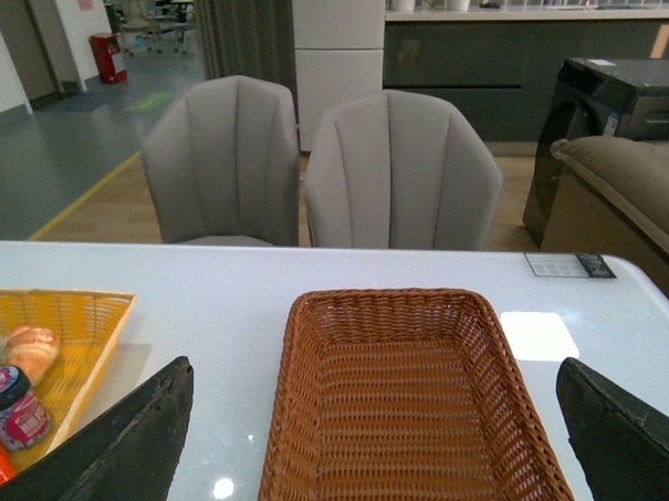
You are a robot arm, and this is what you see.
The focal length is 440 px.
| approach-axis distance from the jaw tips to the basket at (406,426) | 25 centimeters |
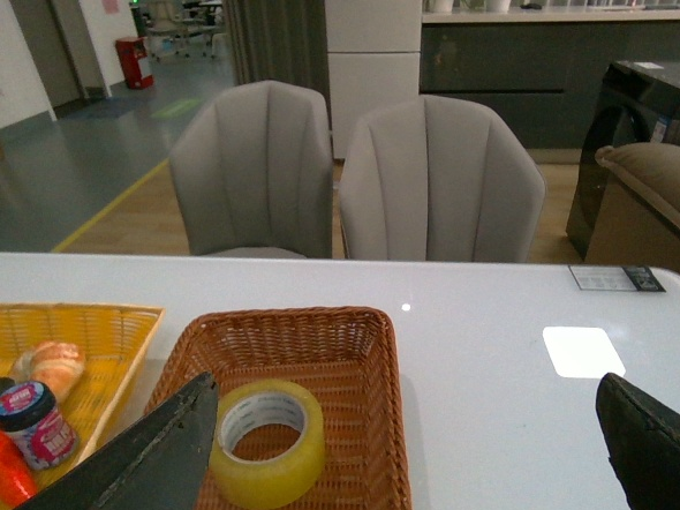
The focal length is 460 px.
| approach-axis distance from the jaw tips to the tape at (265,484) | 17 centimeters |
